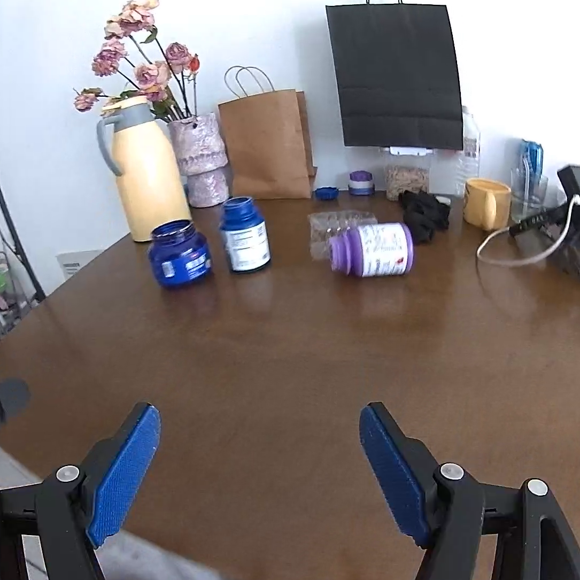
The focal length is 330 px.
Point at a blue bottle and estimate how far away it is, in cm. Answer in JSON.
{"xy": [245, 242], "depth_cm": 43.0}
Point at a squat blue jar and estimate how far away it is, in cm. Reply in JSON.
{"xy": [179, 254], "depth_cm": 42.1}
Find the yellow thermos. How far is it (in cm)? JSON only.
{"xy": [151, 168], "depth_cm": 57.6}
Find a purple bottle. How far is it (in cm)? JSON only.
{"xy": [372, 250], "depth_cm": 36.3}
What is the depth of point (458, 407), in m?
0.23
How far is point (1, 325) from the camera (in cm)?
147.4
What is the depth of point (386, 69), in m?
0.47
